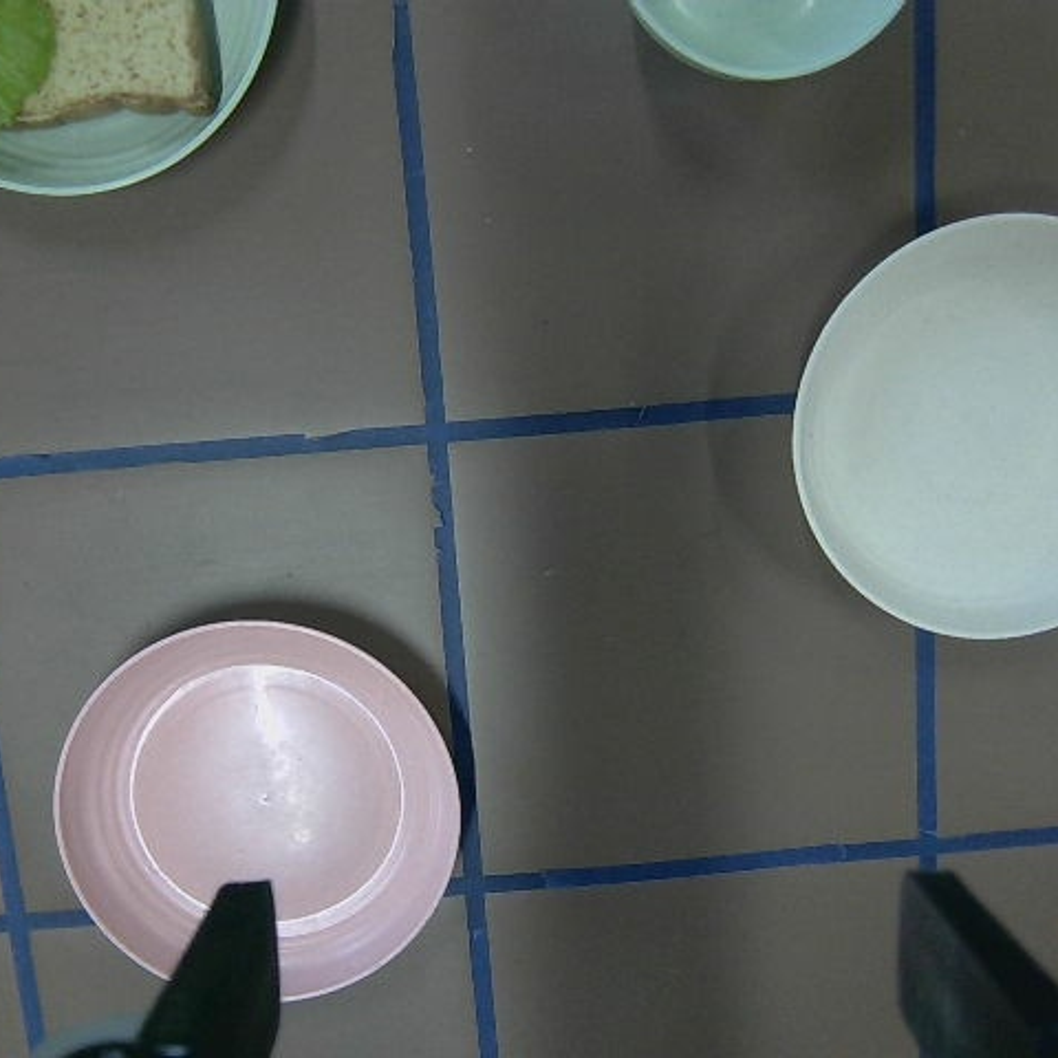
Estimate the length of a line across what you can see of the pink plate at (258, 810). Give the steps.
True size ≈ 20.7 cm
Edge pixels: (57, 768), (457, 845)
Size in the image = sqrt((457 - 57)^2 + (845 - 768)^2) = 407 px
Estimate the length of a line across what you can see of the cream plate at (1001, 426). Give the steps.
True size ≈ 20.3 cm
Edge pixels: (996, 214), (996, 638)
Size in the image = 638 - 214 = 424 px
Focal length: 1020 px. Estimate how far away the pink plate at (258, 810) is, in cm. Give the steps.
Distance from the camera = focal length * true size / size in the image = 1020 * 20.7 / 407 = 51.9 cm
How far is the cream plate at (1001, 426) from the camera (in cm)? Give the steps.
Distance from the camera = focal length * true size / size in the image = 1020 * 20.3 / 424 = 48.8 cm
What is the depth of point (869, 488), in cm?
50.6
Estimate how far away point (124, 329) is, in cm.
49.2
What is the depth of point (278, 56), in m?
0.473
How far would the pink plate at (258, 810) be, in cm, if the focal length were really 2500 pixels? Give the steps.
Distance from the camera = focal length * true size / size in the image = 2500 * 20.7 / 407 = 127.1 cm
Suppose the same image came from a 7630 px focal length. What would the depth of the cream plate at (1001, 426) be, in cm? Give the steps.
Distance from the camera = focal length * true size / size in the image = 7630 * 20.3 / 424 = 365.3 cm
